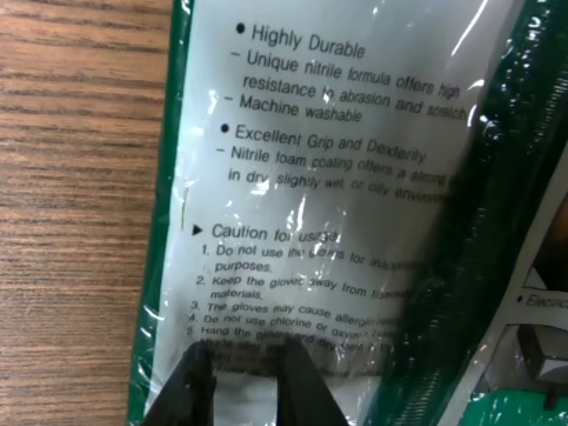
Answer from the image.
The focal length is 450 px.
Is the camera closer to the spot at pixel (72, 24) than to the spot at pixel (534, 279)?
yep

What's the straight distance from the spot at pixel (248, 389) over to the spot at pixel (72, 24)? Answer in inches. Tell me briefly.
Close to 3.1 inches.

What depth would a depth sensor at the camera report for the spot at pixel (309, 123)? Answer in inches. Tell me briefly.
About 3.1 inches from the camera.

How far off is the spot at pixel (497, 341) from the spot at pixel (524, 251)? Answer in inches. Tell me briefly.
Just about 0.9 inches.

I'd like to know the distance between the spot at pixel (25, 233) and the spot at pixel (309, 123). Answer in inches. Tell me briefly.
Straight line: 2.3 inches.

